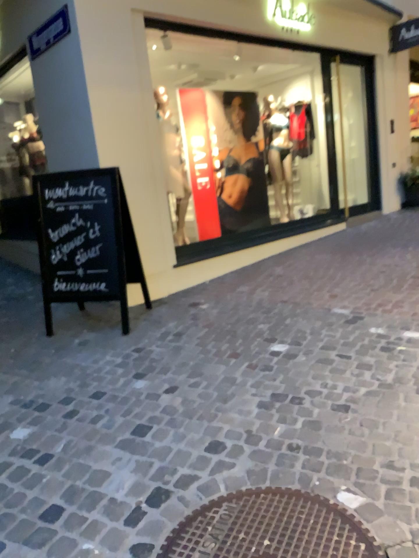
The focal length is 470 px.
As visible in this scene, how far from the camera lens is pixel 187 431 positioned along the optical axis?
219cm

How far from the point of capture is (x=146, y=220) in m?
4.25

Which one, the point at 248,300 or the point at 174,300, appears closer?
the point at 248,300

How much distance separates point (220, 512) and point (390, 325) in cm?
191

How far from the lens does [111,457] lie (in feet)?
6.78

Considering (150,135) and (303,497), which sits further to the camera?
(150,135)

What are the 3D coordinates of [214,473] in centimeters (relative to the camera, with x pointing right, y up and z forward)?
(2, -82, 190)

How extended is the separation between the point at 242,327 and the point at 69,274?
1.37 m

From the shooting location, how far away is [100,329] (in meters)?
3.65

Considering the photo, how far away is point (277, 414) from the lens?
7.39 ft

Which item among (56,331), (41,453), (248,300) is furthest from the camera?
(248,300)

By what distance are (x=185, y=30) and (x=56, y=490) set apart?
4.06 m

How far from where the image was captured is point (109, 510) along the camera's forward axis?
1.77 metres

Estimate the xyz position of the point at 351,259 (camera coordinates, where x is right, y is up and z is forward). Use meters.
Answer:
(1.46, 0.14, 4.79)

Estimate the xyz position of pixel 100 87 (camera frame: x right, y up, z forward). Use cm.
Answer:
(-90, 155, 389)

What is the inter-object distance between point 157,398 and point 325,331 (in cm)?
127

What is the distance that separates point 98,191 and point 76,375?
1366 mm

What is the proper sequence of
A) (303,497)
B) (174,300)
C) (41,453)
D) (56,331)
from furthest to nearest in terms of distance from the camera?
(174,300) > (56,331) > (41,453) > (303,497)

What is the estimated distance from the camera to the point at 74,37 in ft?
12.3

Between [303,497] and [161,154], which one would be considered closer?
[303,497]

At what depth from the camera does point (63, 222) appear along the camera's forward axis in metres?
3.56

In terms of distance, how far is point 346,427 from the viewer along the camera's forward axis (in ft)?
6.83

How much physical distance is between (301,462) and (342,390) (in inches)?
23.6
